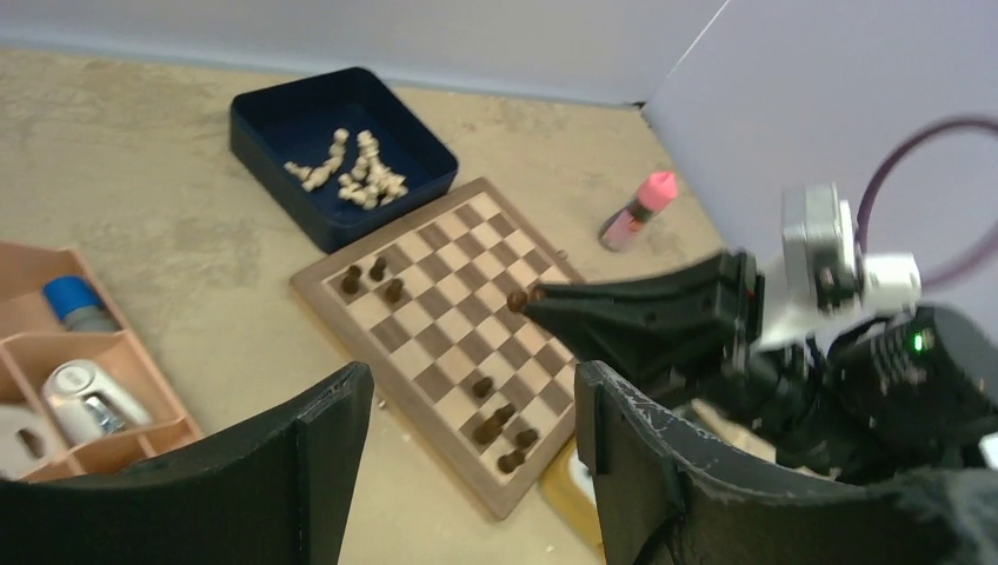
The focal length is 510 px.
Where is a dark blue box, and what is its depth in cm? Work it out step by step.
Location: (285, 117)
Endpoints: (280, 85), (400, 216)
Apparent size = sqrt((400 - 280)^2 + (216 - 85)^2) = 178 px
Real size: about 19.5 cm
Depth = focal length * real size / apparent size = 510 * 19.5 / 178 = 55.9 cm
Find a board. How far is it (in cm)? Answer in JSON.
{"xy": [466, 252], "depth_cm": 56.6}
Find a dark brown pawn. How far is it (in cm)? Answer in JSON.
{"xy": [514, 458], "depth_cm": 44.0}
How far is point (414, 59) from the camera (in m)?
0.717
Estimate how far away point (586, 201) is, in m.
0.748
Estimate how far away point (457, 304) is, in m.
0.523
